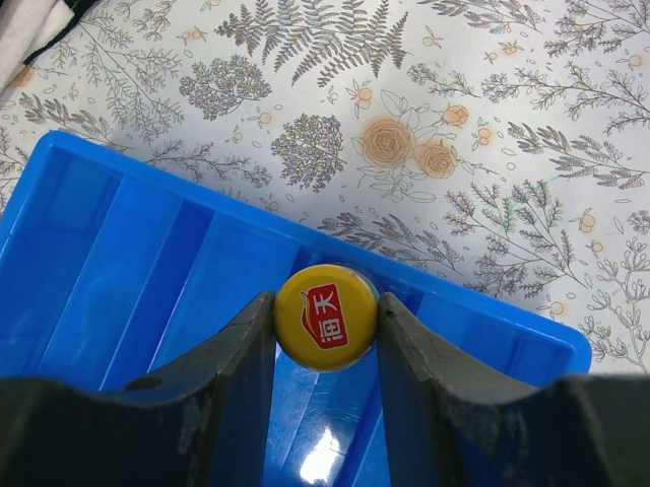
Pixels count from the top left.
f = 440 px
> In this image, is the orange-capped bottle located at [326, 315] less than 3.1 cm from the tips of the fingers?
Yes.
